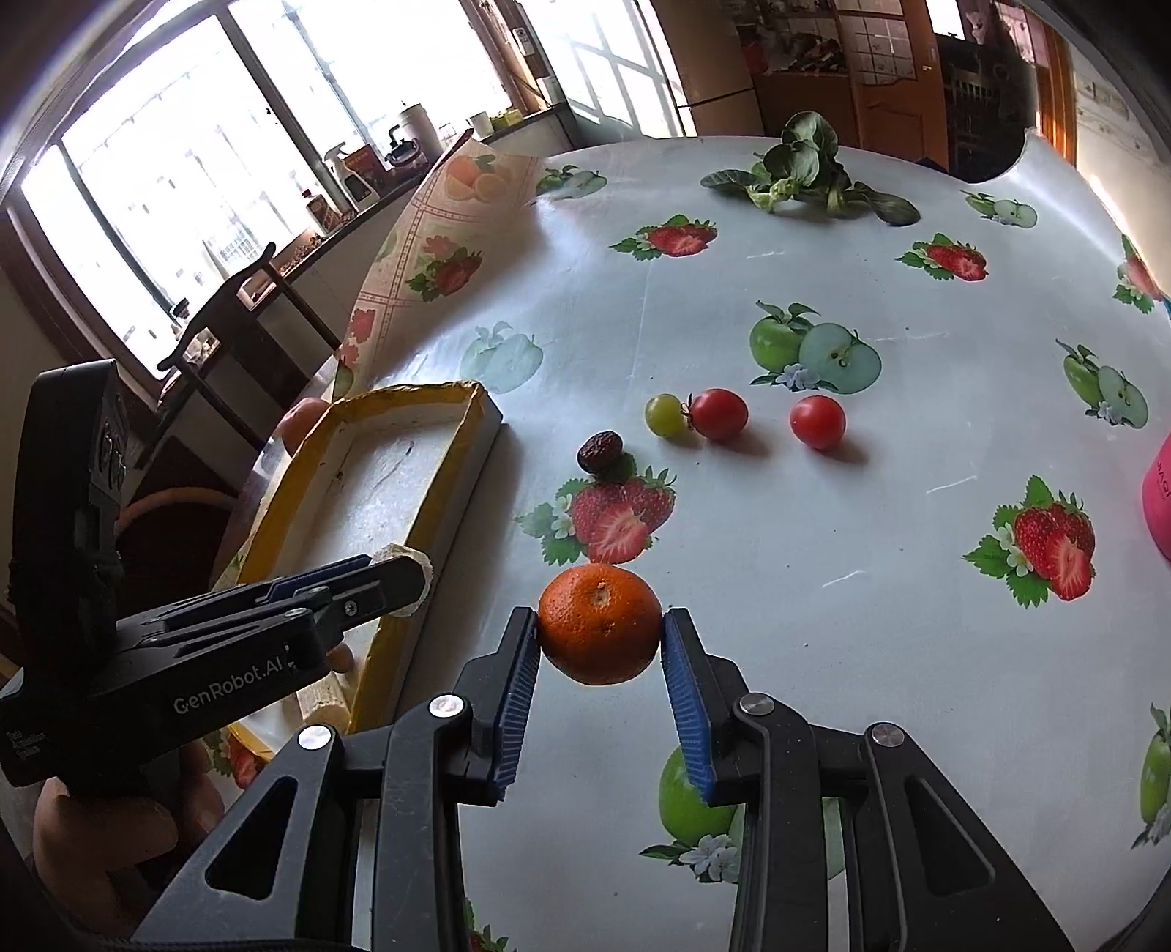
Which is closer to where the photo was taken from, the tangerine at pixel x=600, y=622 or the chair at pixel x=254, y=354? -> the tangerine
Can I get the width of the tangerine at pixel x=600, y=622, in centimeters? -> about 3.3 cm
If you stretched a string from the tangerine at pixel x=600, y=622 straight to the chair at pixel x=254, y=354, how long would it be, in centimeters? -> about 130.0 cm
